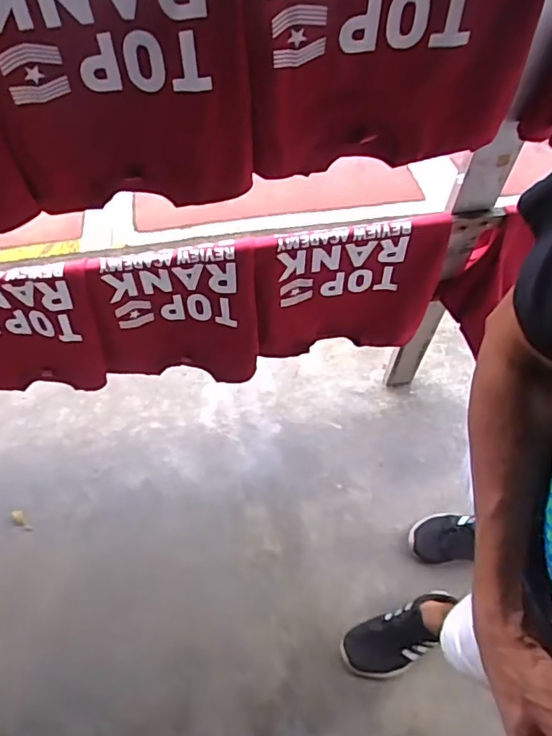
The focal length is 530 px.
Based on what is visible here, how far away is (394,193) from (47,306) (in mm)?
1512

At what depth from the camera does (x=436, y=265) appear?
104.1 centimetres

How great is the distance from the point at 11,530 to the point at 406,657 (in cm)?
95.6

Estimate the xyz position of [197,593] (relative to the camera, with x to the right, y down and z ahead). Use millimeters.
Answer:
(-187, 515, 1311)

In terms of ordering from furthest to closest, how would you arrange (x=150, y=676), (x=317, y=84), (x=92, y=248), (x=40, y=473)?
(x=92, y=248) > (x=40, y=473) > (x=150, y=676) > (x=317, y=84)

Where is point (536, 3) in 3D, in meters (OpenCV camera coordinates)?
(0.308, -0.431, 0.604)

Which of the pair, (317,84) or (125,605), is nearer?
(317,84)

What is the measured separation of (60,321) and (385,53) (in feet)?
2.292

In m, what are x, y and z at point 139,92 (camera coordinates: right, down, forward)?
(-0.159, -0.321, 0.575)

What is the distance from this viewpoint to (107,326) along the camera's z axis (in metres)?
0.999

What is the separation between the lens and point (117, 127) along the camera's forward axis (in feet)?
2.009

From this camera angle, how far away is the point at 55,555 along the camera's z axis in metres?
1.302

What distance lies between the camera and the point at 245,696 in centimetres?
122.4

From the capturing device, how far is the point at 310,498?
144.5 centimetres

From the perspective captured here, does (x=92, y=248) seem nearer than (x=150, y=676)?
No

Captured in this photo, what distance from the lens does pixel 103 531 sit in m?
1.331

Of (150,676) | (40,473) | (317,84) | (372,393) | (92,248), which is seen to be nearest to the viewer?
(317,84)

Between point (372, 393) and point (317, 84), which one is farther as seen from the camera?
point (372, 393)

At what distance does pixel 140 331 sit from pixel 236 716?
83.2cm

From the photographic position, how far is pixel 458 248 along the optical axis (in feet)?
3.423

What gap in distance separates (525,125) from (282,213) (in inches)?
48.70

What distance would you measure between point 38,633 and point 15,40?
4.030ft

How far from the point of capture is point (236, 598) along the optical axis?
1.314 m
